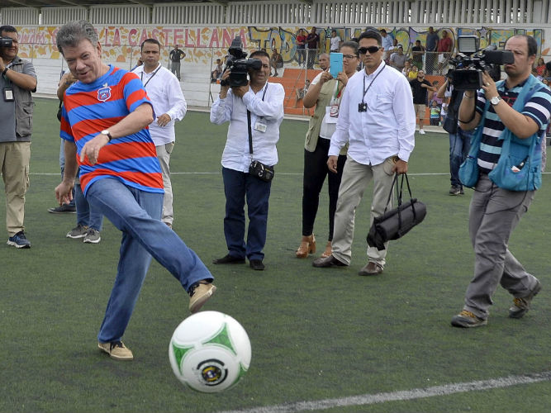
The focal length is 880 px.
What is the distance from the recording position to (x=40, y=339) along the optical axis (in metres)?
5.55

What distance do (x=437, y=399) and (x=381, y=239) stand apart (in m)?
2.70

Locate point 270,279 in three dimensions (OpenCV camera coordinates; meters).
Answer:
(-0.04, 0.62, 7.50)

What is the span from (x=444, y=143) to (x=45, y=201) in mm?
14691

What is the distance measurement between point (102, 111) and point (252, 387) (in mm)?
1742

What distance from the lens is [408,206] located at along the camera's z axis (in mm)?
7281

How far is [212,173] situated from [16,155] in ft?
22.5

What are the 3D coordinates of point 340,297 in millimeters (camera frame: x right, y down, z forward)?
(512, 716, 6895)

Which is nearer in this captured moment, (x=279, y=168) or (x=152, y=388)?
(x=152, y=388)

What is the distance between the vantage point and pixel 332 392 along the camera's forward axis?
184 inches

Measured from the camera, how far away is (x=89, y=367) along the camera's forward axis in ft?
16.5

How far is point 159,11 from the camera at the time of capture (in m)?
47.8

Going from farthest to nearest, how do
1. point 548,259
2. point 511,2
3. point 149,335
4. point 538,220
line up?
point 511,2 > point 538,220 > point 548,259 > point 149,335

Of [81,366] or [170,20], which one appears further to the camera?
[170,20]

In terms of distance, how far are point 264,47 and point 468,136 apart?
2964cm

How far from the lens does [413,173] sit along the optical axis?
1611 centimetres

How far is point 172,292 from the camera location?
6.86 metres

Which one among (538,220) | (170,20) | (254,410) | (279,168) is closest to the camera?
(254,410)

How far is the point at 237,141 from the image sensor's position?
26.1 ft

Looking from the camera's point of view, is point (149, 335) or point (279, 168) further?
point (279, 168)

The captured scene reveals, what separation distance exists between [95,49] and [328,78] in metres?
3.60

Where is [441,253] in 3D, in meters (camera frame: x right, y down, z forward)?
(1.68, 0.48, 8.86)

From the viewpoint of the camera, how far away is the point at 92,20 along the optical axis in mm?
52308
